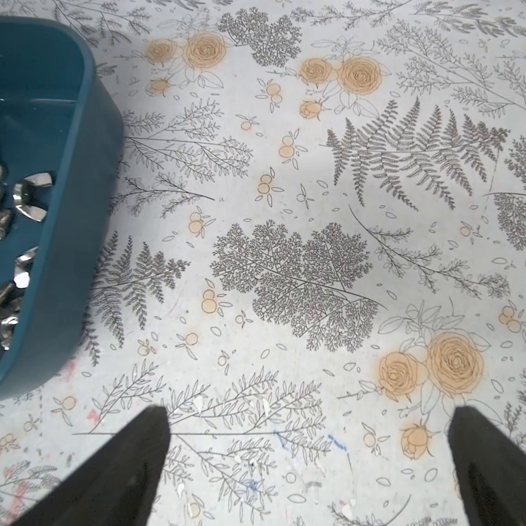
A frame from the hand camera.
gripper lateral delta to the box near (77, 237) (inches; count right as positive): -5.9
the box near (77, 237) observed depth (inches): 8.0
